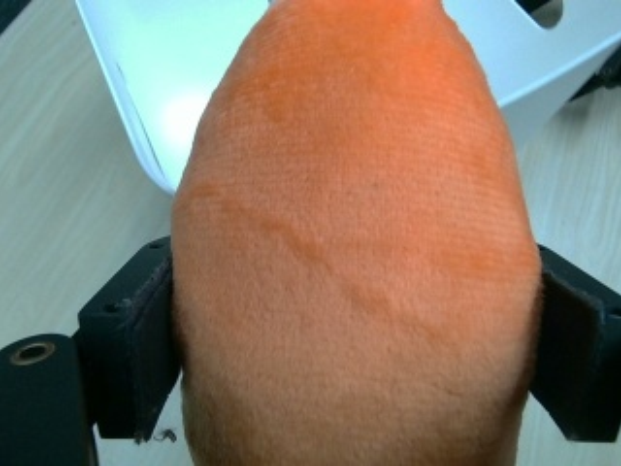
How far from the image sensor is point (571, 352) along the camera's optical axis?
0.239 feet

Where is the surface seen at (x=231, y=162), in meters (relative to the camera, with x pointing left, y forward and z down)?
(0.013, 0.071, -0.012)

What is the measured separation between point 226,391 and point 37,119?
14.39 inches

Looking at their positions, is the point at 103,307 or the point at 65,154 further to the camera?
the point at 65,154

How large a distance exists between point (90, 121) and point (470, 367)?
1.188 feet

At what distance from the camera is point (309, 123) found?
0.224ft

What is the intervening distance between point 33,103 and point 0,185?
0.251 feet

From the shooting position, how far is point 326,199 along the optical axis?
6.6 centimetres

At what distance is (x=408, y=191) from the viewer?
0.216ft

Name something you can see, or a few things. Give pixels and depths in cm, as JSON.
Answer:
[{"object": "plush", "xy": [358, 253], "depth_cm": 6.4}]

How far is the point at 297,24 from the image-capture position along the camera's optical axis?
73 millimetres

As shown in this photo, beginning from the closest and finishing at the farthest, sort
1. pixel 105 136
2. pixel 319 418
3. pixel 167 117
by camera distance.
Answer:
pixel 319 418
pixel 167 117
pixel 105 136

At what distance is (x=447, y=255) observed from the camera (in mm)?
66

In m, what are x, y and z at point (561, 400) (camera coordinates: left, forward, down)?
(-0.045, 0.075, 0.030)

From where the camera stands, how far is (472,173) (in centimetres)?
6.9

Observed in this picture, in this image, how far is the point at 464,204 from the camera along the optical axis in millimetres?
68

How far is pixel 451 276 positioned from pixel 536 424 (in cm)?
26.1

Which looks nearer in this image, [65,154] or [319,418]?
[319,418]
